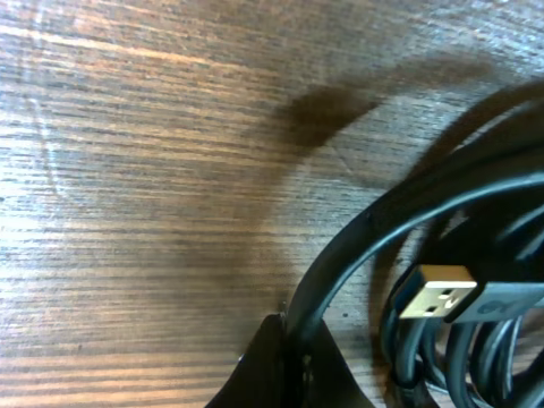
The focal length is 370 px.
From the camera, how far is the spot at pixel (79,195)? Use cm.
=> approx. 7.4 cm
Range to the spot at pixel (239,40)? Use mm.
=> approx. 65 mm
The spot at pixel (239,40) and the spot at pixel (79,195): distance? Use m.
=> approx. 0.043 m
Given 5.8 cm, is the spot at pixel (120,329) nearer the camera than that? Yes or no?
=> no
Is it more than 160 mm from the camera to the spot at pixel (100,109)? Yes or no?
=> no
